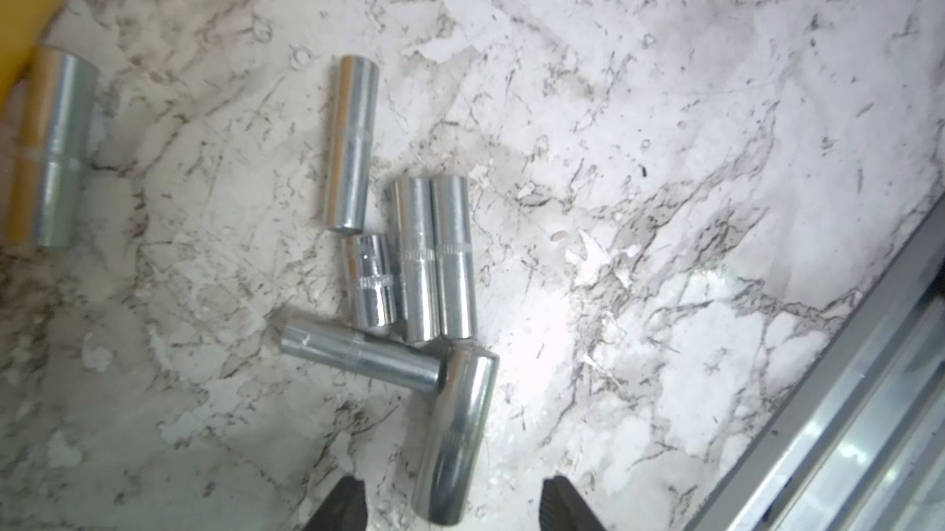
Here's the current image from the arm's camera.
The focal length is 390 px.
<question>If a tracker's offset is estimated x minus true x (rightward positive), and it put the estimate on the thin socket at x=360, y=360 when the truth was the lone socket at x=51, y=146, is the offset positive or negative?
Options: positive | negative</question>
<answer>positive</answer>
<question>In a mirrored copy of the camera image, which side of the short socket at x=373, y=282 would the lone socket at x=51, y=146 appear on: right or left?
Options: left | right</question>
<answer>right</answer>
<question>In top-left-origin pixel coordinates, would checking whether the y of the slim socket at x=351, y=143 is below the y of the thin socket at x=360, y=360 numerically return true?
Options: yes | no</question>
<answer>yes</answer>
